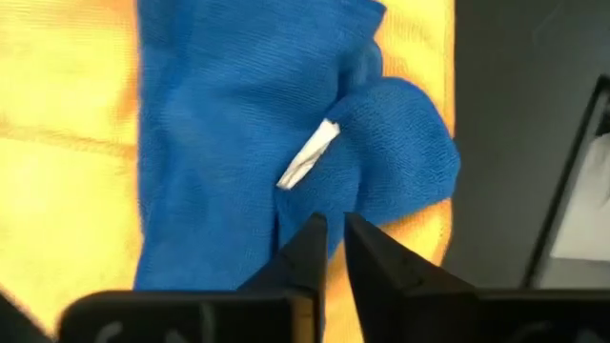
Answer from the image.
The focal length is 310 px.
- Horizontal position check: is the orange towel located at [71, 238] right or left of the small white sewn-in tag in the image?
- left
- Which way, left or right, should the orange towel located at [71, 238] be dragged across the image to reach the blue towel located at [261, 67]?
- right
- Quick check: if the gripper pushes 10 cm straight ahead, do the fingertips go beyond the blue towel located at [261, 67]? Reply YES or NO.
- YES
